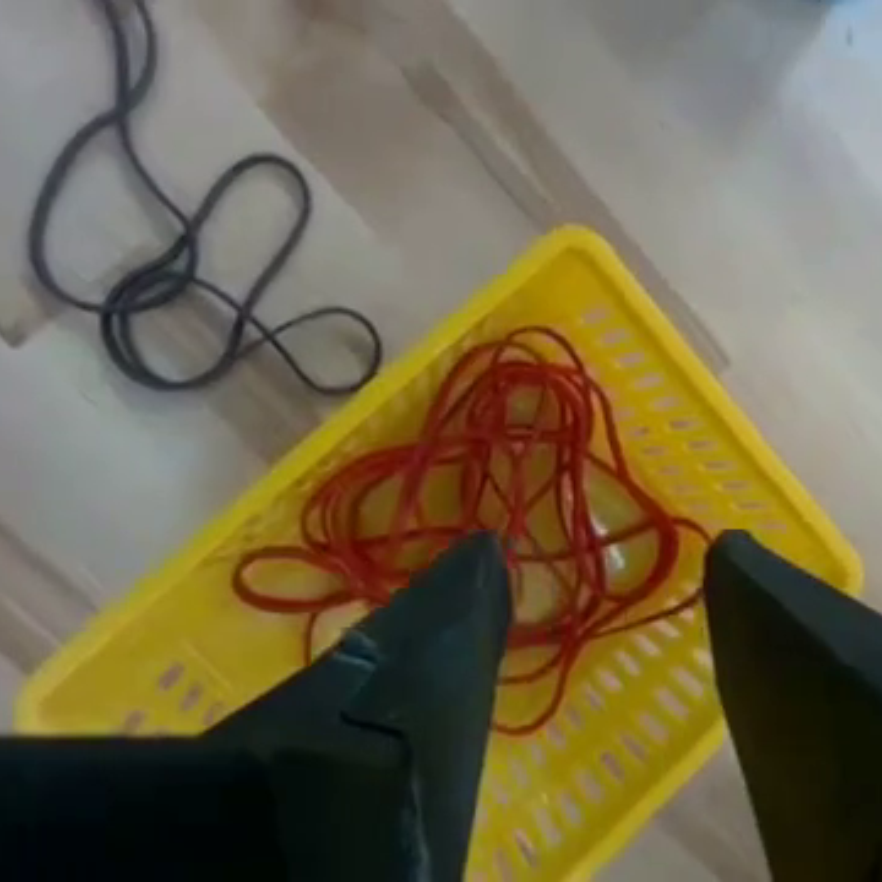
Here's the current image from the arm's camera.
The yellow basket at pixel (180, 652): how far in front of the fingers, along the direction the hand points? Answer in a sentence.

Only counting the approach direction, the yellow basket is forward of the fingertip plane by 0.073 m.

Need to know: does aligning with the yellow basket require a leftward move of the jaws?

yes

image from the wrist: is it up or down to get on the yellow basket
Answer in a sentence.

In the gripper's camera frame, the direction toward the yellow basket is down.

